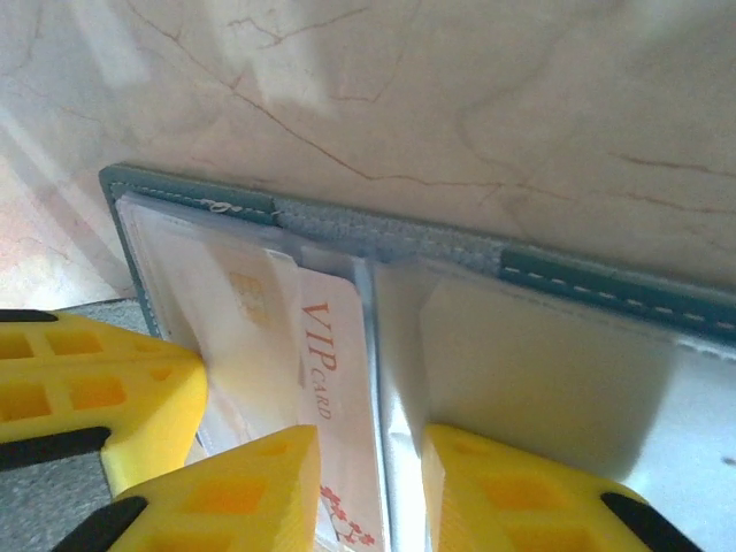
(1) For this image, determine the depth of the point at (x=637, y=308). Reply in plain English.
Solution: The range from the camera to the point at (x=637, y=308) is 5.8 cm.
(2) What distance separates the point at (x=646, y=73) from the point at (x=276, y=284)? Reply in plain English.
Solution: Between the point at (x=646, y=73) and the point at (x=276, y=284), the distance is 6.5 cm.
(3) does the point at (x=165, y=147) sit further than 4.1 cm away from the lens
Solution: yes
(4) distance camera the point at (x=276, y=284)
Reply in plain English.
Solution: The picture puts the point at (x=276, y=284) at a depth of 8.6 cm.
